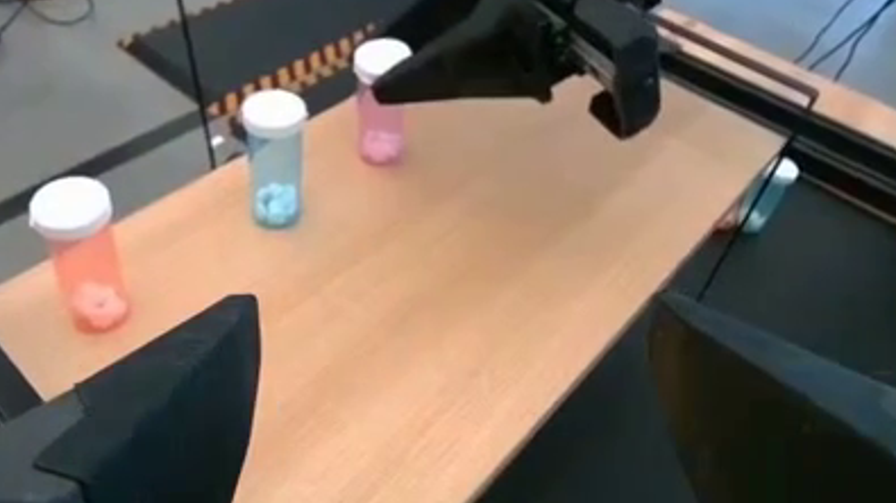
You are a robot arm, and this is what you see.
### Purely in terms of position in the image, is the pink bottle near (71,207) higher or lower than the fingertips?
higher

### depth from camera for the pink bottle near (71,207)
approx. 25.2 centimetres

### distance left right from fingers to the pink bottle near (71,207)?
left: 12.0 centimetres

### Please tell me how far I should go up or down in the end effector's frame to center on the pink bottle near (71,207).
down: 3.3 centimetres

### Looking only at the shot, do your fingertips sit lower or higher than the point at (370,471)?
higher

